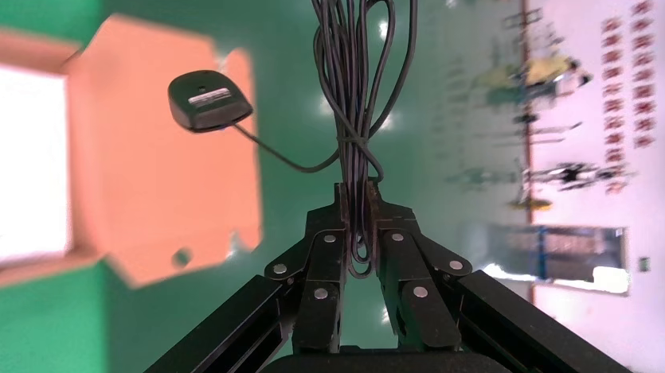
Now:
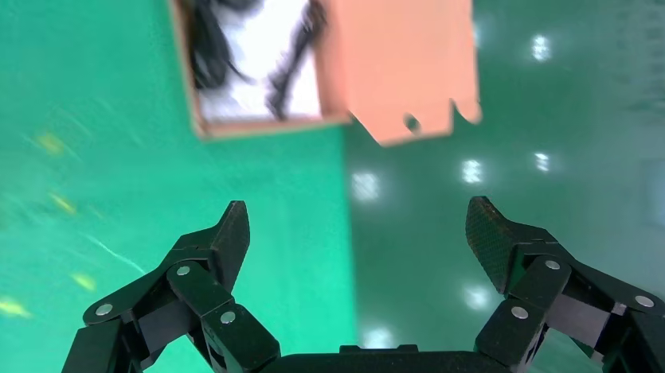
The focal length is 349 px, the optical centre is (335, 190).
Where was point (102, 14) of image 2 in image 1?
out of view
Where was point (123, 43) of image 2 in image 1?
out of view
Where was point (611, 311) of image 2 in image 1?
on the gripper
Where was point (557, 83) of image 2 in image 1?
hidden
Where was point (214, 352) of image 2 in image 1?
on the gripper
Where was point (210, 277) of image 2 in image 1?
on the gripper
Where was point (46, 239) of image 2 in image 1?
out of view
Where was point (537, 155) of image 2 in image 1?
hidden
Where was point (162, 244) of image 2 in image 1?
out of view
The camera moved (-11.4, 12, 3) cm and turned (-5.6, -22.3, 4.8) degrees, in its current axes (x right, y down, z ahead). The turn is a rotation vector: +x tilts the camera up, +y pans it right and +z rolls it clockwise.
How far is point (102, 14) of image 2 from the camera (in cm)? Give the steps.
Match in image 1: out of view, so can't triangulate
Depth ≈ 34.0 cm
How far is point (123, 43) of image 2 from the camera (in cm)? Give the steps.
Match in image 1: out of view, so can't triangulate
Depth ≈ 35.0 cm
